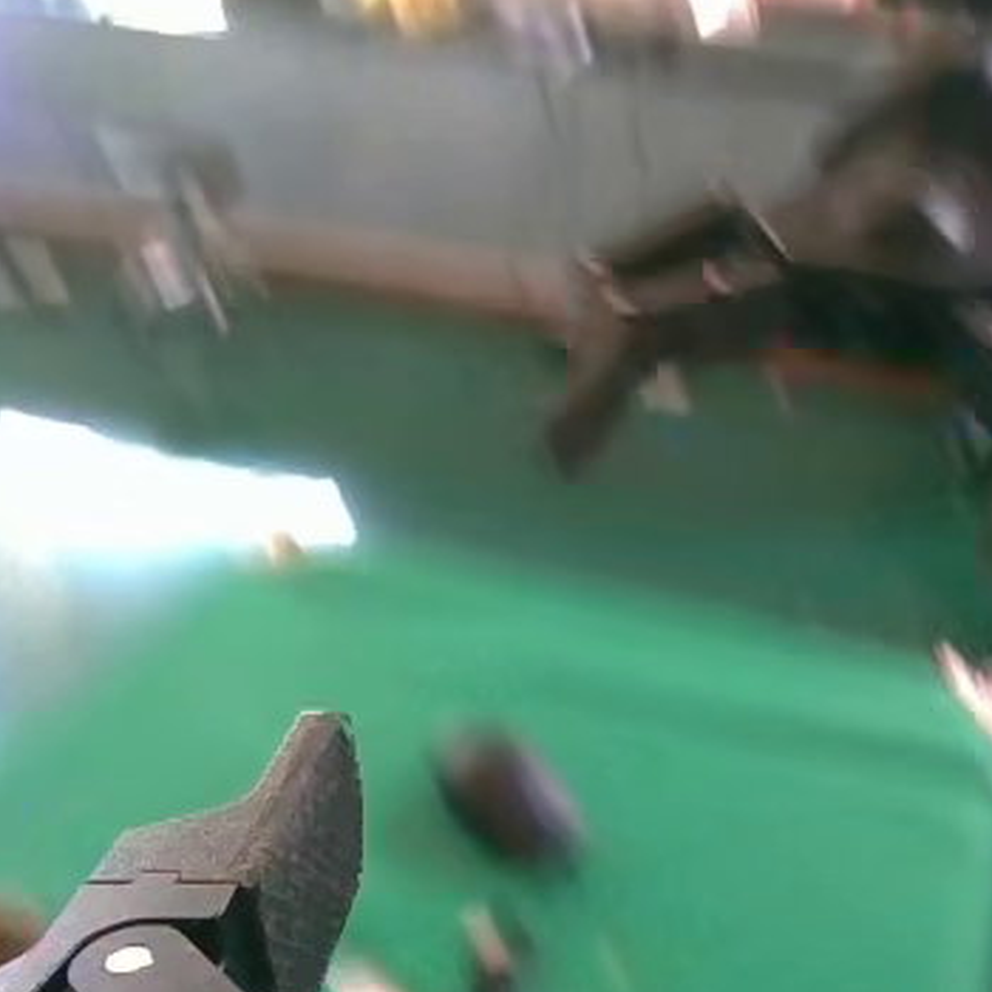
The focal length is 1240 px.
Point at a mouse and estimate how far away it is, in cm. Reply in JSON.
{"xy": [505, 797], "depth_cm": 49.8}
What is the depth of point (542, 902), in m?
0.481
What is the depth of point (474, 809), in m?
0.500
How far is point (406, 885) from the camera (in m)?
0.479
